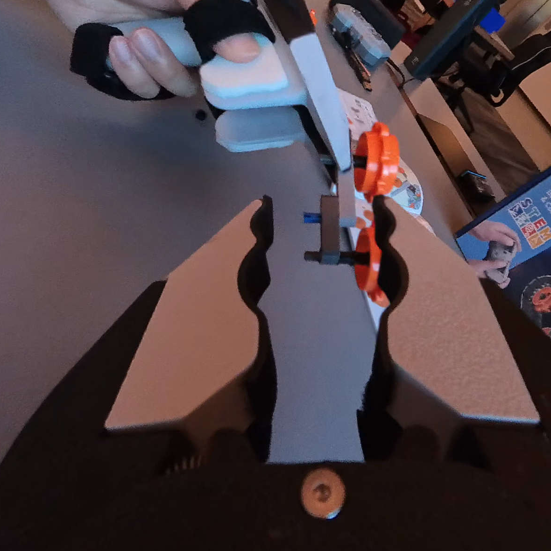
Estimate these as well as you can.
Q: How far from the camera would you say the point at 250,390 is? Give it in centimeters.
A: approx. 7 cm
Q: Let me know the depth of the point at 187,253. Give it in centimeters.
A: approx. 22 cm
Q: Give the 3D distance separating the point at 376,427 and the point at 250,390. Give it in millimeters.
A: approx. 180 mm
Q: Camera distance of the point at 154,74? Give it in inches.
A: approx. 8 in
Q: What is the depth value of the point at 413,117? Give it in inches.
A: approx. 21 in
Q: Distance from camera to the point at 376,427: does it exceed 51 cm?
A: no
